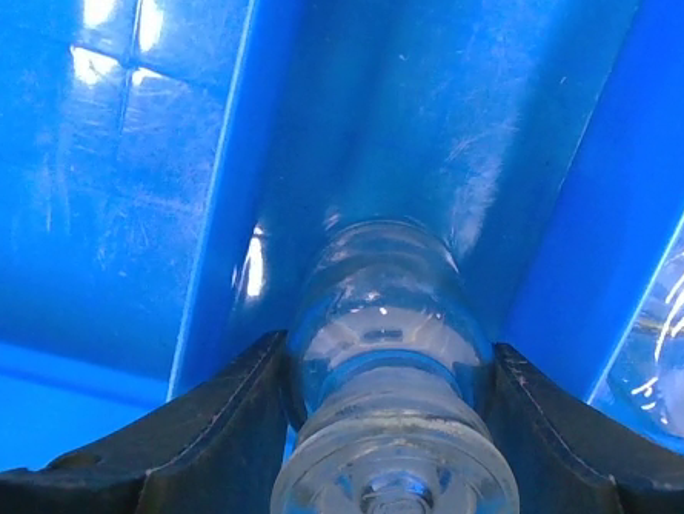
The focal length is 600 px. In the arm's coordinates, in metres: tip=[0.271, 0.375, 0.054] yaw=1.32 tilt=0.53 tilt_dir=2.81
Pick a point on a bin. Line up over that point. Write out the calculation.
Bin: pixel (136, 145)
Where the gripper would land: (387, 355)
Error right in the image ≈ -0.067 m
Error up in the image ≈ 0.047 m
Image right, in the arm's axes = (cos(yaw), sin(yaw)) = (cos(1.32), sin(1.32)) = (0.248, 0.969)
Image up, in the arm's axes = (-sin(yaw), cos(yaw)) = (-0.969, 0.248)
Move = error right · image right + error up · image up = -0.067 · (0.248, 0.969) + 0.047 · (-0.969, 0.248) = (-0.062, -0.053) m
New position = tip + move = (0.271, 0.375) + (-0.062, -0.053) = (0.209, 0.322) m
Length of the move = √((-0.062)² + (-0.053)²) = 0.082 m
Already lined up (within 0.02 m)? 0.082 ≥ 0.02, so no
